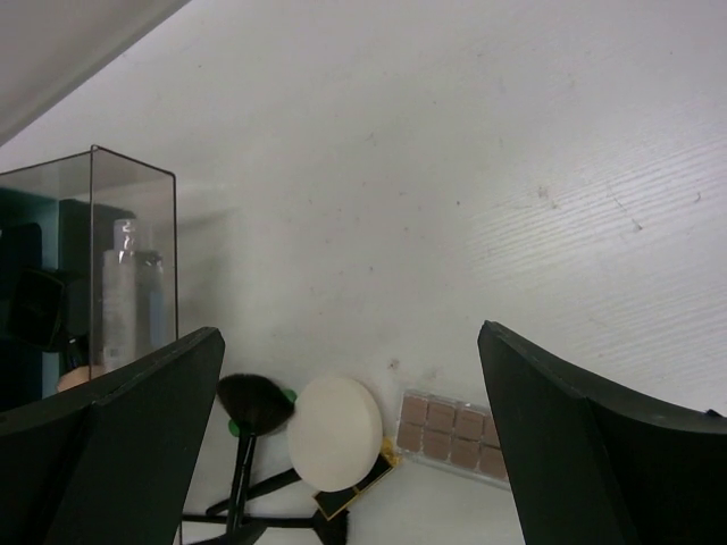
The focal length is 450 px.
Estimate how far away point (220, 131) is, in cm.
44.7
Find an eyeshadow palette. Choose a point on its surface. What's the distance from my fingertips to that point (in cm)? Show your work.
Where the fingertips would meet: pixel (350, 333), depth ~ 14.9 cm
Eyeshadow palette: pixel (448, 434), depth ~ 32.7 cm
Forward = object depth - fingertip depth = 32.7 - 14.9 = 17.8 cm
Right of the fingertips ~ 6.5 cm
Down from the fingertips ~ 9.7 cm
Straight-line distance = sqrt(forward**2 + right**2 + down**2) = sqrt(17.8**2 + 6.5**2 + 9.7**2) = 21.3 cm
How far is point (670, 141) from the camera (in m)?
0.292
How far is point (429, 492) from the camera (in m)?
0.341
